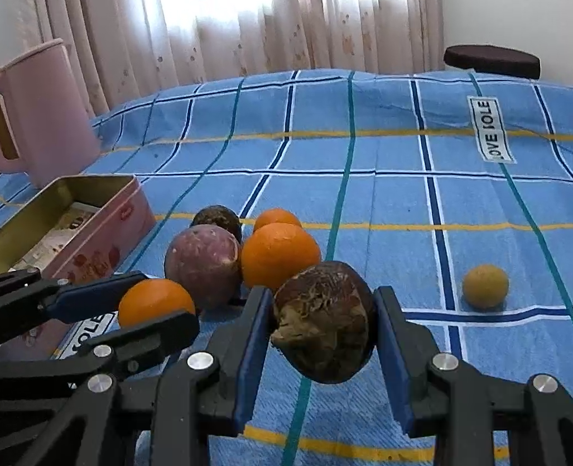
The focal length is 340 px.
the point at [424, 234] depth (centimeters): 22
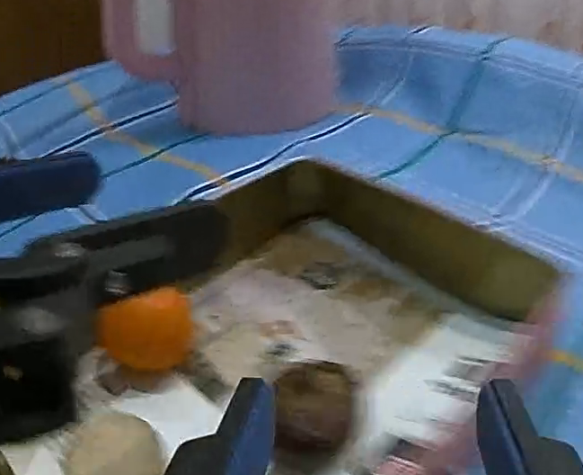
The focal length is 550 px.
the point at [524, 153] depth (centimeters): 35
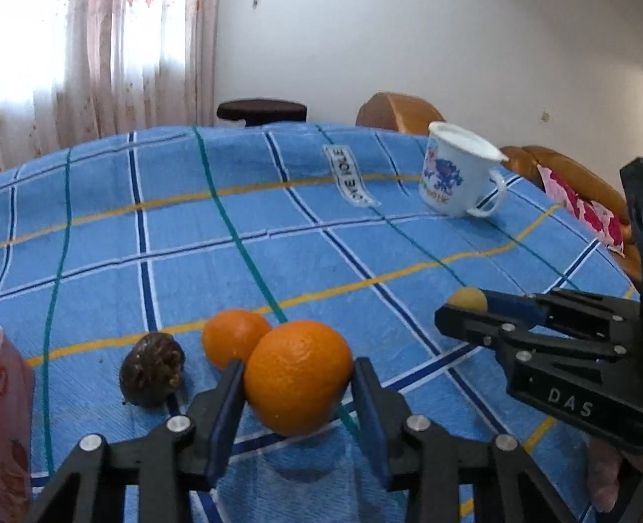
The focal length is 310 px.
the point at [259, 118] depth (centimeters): 176
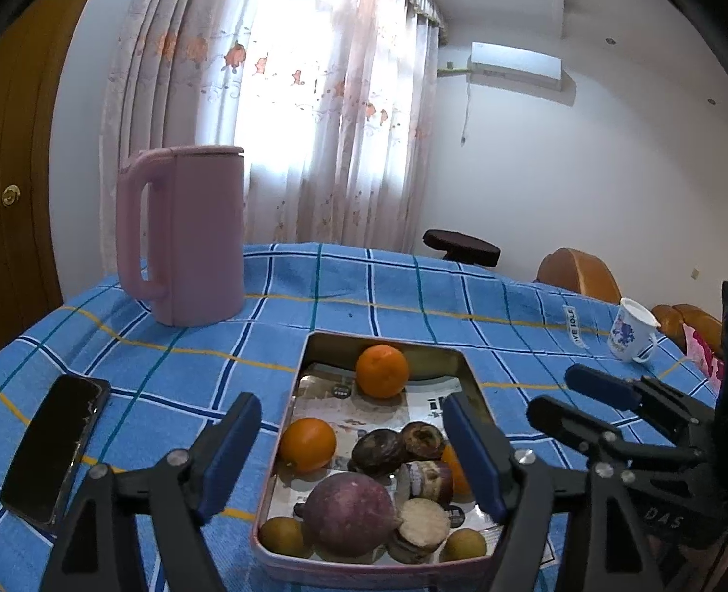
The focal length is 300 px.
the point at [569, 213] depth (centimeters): 203
